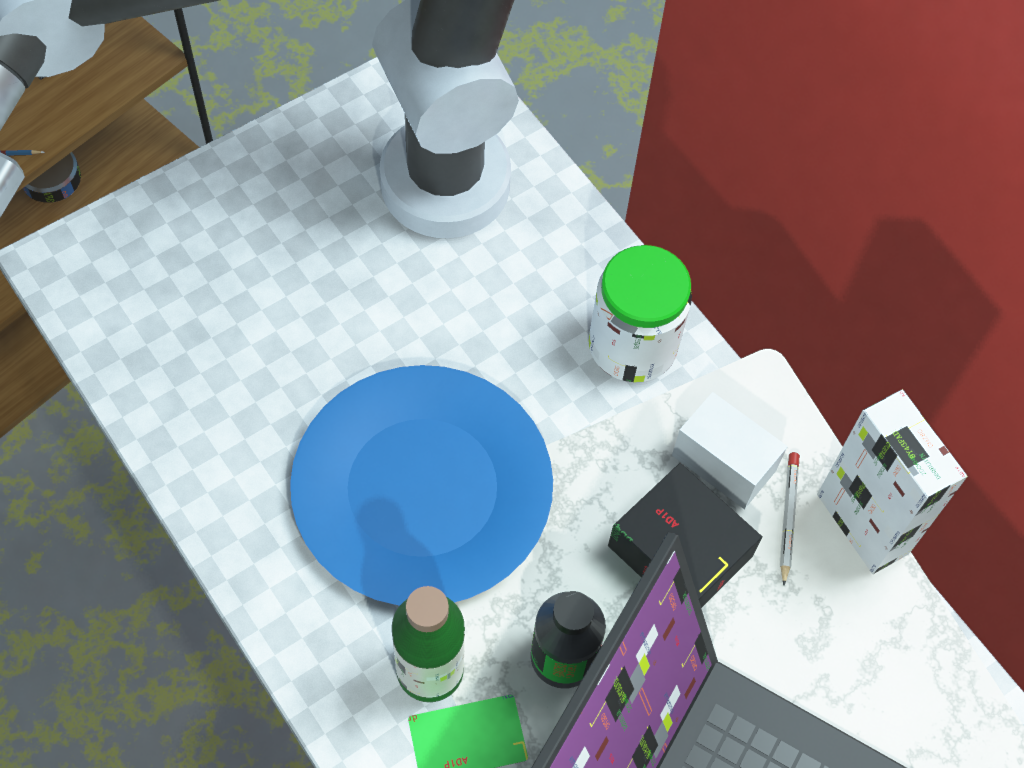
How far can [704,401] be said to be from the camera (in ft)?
4.200

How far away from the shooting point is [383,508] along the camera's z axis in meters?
1.277

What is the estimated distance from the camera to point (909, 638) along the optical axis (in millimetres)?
1246

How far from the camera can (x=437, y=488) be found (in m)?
1.287

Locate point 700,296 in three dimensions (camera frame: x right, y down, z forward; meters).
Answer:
(0.260, -0.121, 2.102)

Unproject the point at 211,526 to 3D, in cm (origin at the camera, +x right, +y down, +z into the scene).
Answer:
(-25.0, 11.9, 126.9)

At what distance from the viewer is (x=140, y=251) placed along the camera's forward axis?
1388 millimetres

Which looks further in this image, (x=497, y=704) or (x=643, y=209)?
(x=643, y=209)

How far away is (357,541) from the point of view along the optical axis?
125.9 cm

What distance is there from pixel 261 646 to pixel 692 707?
347 millimetres

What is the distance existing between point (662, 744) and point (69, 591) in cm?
127.9

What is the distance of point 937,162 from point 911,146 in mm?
36

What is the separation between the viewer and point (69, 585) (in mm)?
2203

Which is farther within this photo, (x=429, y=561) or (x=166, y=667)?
(x=166, y=667)

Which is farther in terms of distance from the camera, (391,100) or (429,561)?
(391,100)

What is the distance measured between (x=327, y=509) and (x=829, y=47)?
2.319 ft

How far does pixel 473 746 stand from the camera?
1.192 meters
